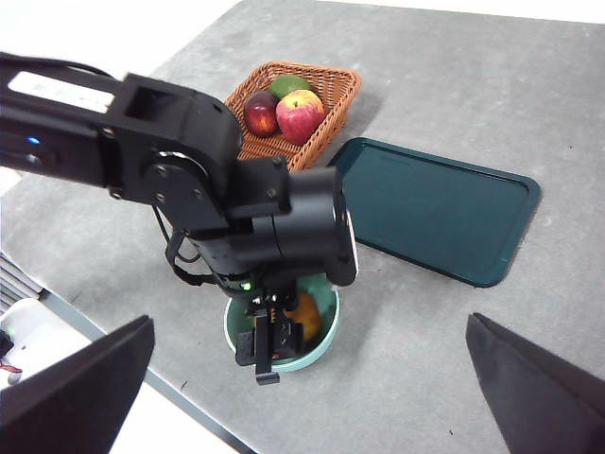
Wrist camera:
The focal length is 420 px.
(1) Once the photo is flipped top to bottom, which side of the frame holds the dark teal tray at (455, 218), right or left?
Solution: right
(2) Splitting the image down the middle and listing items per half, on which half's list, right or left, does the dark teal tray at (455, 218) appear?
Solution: right
